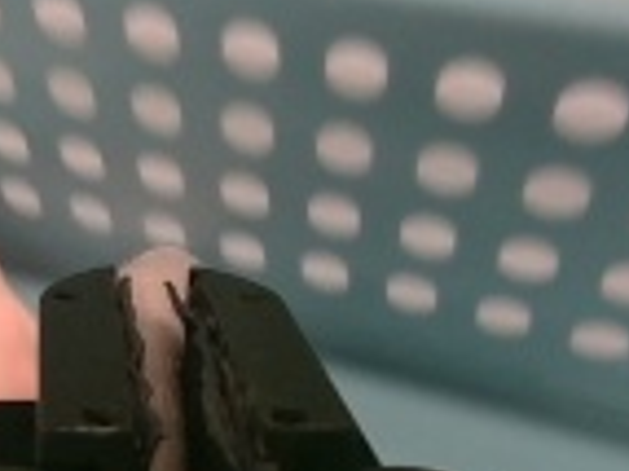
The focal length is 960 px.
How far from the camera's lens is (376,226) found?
6.33 inches

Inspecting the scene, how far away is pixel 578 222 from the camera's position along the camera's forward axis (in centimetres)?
15.0

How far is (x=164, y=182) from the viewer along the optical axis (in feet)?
0.54

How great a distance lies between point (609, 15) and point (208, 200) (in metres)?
0.07

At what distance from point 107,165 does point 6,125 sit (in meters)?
0.02

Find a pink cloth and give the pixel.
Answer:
(160,358)

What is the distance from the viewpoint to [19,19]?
145 mm

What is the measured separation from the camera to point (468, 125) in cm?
14.2

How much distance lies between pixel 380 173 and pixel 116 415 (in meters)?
0.08

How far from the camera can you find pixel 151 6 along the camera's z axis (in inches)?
5.43

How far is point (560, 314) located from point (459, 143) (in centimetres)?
3.8

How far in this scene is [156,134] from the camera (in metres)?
0.16

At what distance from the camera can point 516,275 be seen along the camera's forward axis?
161mm

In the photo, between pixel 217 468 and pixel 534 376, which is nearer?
pixel 217 468

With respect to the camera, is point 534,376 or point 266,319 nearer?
point 266,319

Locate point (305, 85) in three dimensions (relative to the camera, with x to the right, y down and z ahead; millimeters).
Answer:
(-2, -21, 143)

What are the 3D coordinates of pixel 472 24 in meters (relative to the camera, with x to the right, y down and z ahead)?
(0.018, -0.026, 0.129)
